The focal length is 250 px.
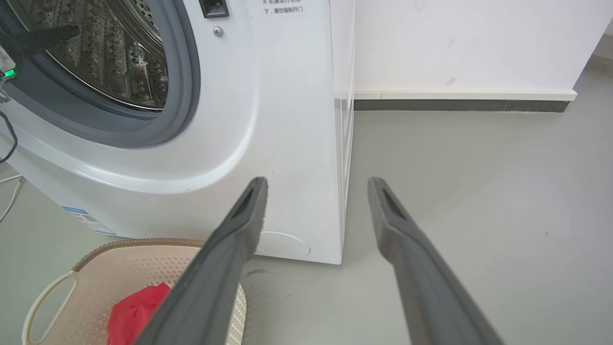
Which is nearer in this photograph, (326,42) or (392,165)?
(326,42)

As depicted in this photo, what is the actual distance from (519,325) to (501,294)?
5.5cm

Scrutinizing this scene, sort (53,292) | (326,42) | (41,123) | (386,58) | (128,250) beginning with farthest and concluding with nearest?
(386,58) → (53,292) → (128,250) → (41,123) → (326,42)

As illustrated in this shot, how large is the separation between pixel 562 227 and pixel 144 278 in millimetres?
907

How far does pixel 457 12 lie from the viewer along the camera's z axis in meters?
0.647

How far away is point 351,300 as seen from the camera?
487mm

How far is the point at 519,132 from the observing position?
73.6cm

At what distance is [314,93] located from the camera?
0.774 ft

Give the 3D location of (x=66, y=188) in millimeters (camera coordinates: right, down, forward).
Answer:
(-463, 31, 482)

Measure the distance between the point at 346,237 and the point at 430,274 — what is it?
20.93 inches

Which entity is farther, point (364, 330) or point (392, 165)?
point (392, 165)

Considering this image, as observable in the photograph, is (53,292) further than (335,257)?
Yes

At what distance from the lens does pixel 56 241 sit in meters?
0.687

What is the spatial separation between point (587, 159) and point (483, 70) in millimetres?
374

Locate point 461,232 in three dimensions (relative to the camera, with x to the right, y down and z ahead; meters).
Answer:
(0.347, 0.134, 0.551)

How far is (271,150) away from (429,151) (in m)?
0.594

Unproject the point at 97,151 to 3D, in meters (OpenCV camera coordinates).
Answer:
(-0.338, -0.033, 0.407)

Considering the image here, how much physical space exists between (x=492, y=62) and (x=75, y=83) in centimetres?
100.0

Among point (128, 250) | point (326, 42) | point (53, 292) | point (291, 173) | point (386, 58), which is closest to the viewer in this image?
point (326, 42)

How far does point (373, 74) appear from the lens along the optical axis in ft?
2.711

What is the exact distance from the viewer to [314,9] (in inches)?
7.28

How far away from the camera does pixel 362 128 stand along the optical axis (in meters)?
0.853

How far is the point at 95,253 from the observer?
453 mm
